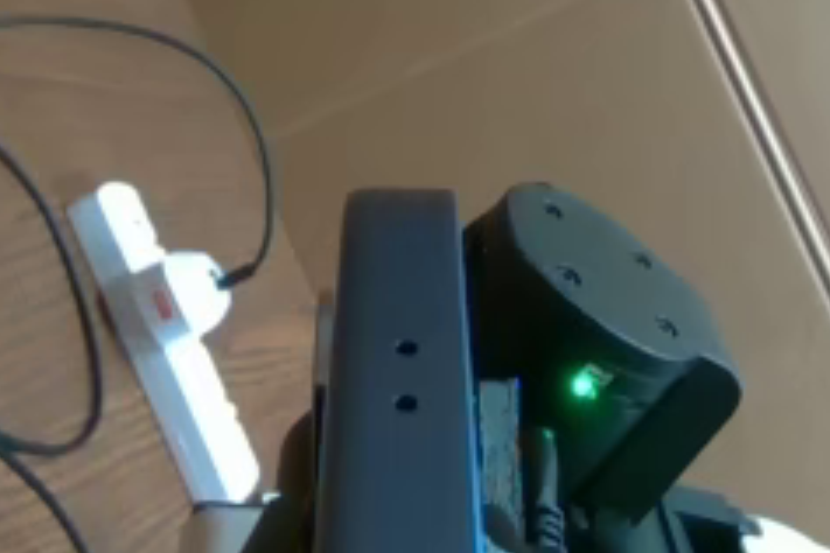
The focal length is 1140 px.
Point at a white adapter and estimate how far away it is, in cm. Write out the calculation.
Location: (166, 292)
Edges: (132, 360), (219, 322)
Size in the image = sqrt((219 - 132)^2 + (360 - 322)^2) = 95 px
Physical size ≈ 5.8 cm
Depth = focal length * physical size / size in the image = 1140 * 5.8 / 95 = 69.6 cm
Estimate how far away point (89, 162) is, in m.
0.741
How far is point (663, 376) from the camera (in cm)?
24.9
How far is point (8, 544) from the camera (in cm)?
50.1
